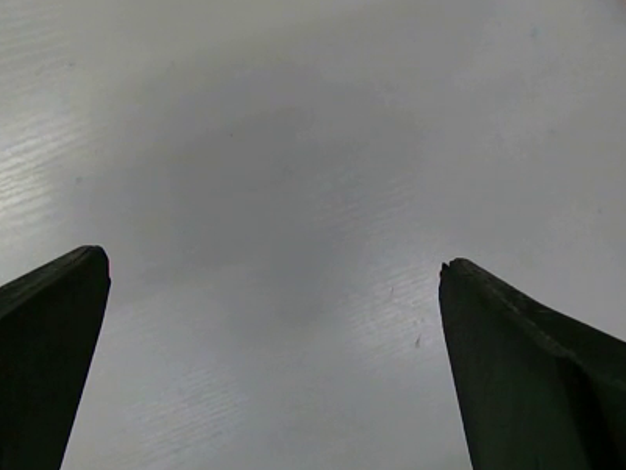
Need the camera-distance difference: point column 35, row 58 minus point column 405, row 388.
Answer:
About -8.5 cm.
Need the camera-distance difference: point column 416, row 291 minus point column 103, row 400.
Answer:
About 4.7 cm.
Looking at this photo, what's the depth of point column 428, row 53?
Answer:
About 34.2 cm.
